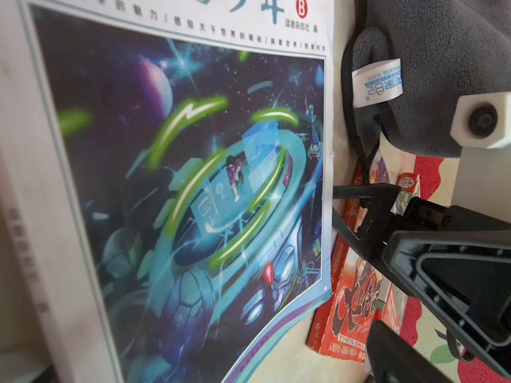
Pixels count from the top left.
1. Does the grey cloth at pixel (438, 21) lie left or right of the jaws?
right
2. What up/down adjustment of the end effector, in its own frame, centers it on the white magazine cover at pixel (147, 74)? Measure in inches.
up: 3.2
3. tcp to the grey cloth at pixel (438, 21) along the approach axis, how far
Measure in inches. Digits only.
6.2
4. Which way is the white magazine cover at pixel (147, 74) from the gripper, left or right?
left
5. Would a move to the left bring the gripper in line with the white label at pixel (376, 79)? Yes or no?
no
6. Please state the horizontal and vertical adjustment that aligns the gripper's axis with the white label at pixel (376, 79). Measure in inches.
right: 4.2 / up: 2.6
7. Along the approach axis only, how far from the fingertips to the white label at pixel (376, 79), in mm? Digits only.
157
